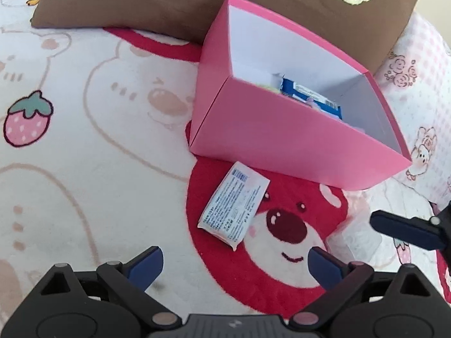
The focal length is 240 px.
Which of the two gets the larger horizontal pixel coordinate, the pale crinkled wrapper or the white printed packet at (234,204)? Answer in JSON. -> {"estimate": "the pale crinkled wrapper"}
For someone standing in front of the camera and facing it, is the pale crinkled wrapper to their right or left? Answer in JSON. -> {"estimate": "left"}
